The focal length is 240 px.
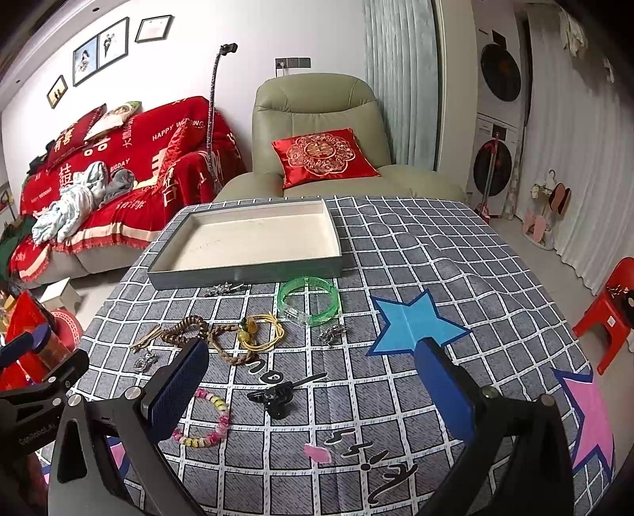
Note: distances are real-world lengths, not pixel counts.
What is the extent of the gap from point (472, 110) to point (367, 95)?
24.76 inches

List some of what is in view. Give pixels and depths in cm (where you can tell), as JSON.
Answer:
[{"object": "braided rope bracelet", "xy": [230, 349]}, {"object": "checked tablecloth", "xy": [416, 254], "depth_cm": 36.8}]

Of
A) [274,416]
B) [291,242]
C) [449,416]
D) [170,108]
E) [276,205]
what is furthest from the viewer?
[170,108]

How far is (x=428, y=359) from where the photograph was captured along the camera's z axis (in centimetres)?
9.0

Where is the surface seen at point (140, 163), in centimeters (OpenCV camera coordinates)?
(-114.6, -72.7, 123.0)

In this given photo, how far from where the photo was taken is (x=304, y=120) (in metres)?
1.145

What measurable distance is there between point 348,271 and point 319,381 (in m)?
0.171

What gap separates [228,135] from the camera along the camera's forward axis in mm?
1371

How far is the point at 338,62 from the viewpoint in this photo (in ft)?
4.302

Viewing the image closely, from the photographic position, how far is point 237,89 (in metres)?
1.324

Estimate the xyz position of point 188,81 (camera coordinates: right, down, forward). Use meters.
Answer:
(-0.897, -1.391, 1.207)

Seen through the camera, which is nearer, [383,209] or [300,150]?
[383,209]

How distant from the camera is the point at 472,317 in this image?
25.9cm

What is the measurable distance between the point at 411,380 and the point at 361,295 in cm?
12.7

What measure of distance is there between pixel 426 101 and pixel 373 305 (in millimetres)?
1197

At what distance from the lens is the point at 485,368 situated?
0.201 m

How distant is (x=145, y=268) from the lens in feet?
1.211

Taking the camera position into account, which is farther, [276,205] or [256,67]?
[256,67]
